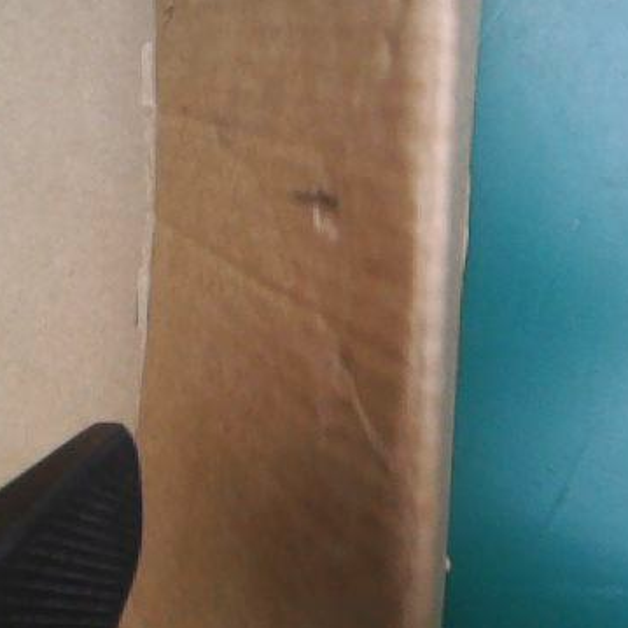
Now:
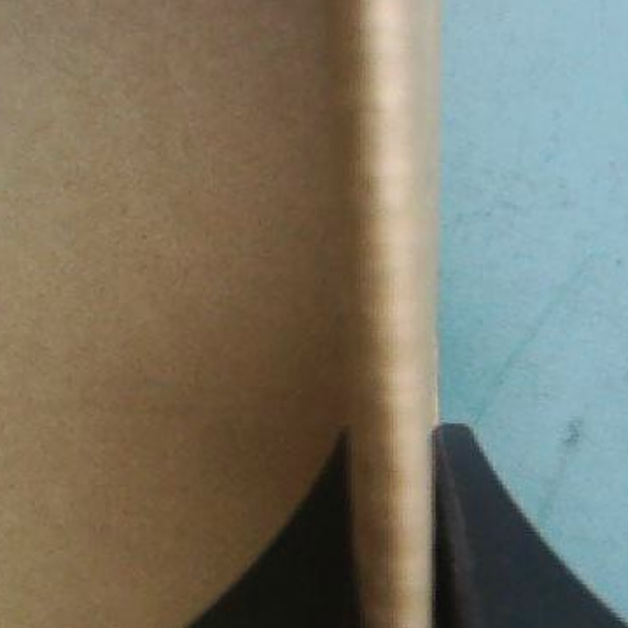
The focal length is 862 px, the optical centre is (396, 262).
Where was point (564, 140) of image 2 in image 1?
out of view
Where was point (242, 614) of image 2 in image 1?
on the gripper
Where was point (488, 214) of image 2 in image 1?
out of view
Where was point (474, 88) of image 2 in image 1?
out of view
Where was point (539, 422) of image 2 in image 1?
out of view
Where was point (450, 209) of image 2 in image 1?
out of view
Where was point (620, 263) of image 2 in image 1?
out of view
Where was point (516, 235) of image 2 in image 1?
out of view
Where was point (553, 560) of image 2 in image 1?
on the gripper
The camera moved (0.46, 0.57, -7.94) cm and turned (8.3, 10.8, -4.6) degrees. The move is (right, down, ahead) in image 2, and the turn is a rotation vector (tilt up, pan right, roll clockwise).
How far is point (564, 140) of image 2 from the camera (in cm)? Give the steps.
Same point in image 1: out of view, so can't triangulate
Estimated depth ≈ 27.9 cm
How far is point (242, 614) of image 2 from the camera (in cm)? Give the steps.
Same point in image 1: it moves with the camera, so can't triangulate
Estimated depth ≈ 7.5 cm
